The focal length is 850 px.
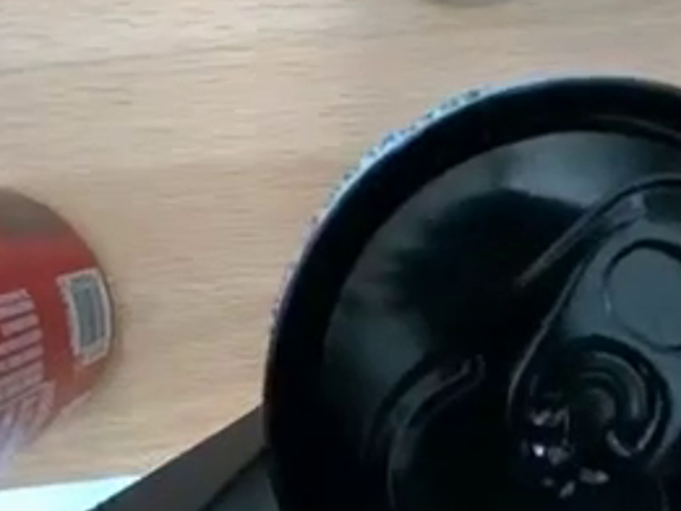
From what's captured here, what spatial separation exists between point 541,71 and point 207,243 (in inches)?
3.79

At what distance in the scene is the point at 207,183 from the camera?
22.3 centimetres

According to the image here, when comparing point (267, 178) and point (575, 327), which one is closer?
point (575, 327)

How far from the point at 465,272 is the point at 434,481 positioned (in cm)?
2.2

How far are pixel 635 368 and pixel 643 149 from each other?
0.073 feet

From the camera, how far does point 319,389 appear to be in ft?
0.289

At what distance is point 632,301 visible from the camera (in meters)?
0.081

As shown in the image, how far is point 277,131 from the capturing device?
221mm

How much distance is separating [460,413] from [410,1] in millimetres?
155

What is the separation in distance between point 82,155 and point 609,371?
0.572ft

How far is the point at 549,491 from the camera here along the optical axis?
0.083 meters

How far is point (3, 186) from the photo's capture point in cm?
22.8

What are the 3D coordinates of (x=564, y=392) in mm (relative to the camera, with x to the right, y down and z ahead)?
(23, 14, 82)

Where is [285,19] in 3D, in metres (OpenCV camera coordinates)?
(-0.012, -0.059, 0.219)

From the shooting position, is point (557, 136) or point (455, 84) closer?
point (557, 136)

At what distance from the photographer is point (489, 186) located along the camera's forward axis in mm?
86

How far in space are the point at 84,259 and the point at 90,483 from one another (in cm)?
6.4

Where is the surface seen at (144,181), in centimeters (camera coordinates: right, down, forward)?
(-4.8, -1.8, 22.4)

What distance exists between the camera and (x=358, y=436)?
0.286 ft

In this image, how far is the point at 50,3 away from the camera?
0.224 metres

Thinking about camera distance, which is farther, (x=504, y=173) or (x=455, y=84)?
(x=455, y=84)
